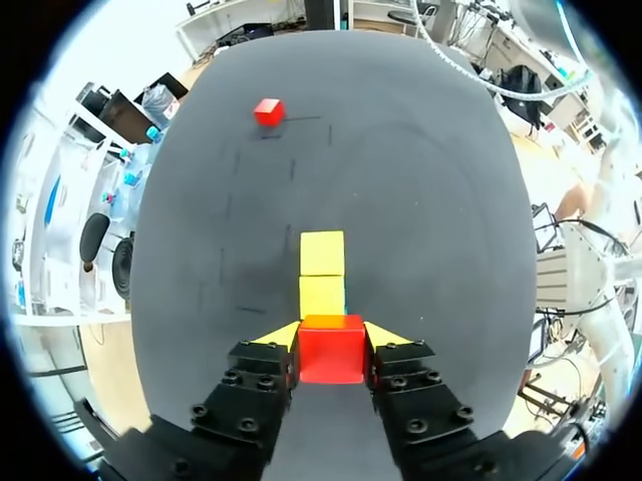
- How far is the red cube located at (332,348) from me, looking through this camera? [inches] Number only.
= 3.8
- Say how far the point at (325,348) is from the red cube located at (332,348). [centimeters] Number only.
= 0.4
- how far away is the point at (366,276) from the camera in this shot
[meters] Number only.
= 0.230
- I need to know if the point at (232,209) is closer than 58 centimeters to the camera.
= yes
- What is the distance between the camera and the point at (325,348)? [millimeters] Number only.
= 98
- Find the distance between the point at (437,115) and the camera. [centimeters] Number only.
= 26.5
